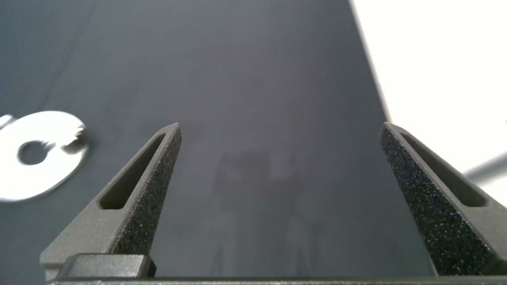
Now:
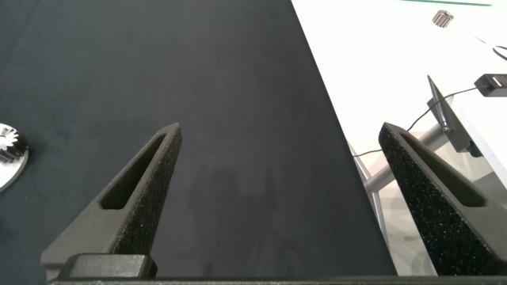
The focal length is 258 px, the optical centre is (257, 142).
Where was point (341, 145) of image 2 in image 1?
hidden
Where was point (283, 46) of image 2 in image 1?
[341, 49]
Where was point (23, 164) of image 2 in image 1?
[83, 157]
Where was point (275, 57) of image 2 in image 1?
[331, 61]
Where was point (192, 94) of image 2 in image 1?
[242, 97]
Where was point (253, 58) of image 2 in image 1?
[307, 62]
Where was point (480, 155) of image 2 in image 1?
out of view
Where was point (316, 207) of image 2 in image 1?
[363, 237]
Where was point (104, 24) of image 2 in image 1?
[161, 16]
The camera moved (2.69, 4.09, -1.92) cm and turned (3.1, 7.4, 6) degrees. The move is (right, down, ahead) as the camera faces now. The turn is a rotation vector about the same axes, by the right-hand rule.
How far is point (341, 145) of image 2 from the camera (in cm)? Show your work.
In image 1: hidden, so can't triangulate
Depth ≈ 46.7 cm
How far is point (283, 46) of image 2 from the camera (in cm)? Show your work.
In image 1: (341, 49)
Lens distortion: small
Without the rotation = (341, 49) rotated by (-3.1, -7.4, -6) degrees = (295, 61)
Parallax in y = 61 − 46 = 15 px
Pixels from centre = 61 − 142 = -81 px
Depth = (focal length × move down − pixels from centre × move ahead) / parallax = (258 × 4.09 − (-81) × (-1.92)) / 15 = (1055.22 − 155.52) / 15 = 899.7 / 15 = 60.0 cm
